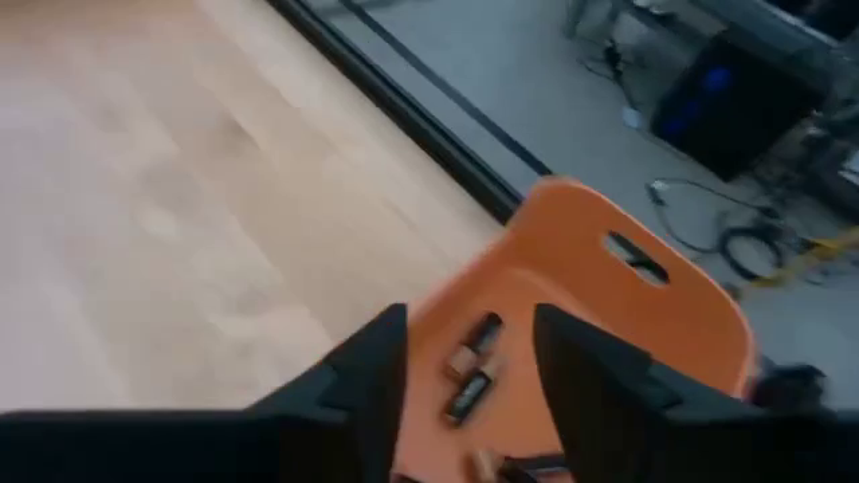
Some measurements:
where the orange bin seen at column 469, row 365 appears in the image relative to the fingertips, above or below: below
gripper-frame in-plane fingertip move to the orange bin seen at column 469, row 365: 1.1 cm right; 9.9 cm down
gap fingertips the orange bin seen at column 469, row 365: 15.4 cm
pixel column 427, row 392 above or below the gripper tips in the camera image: below
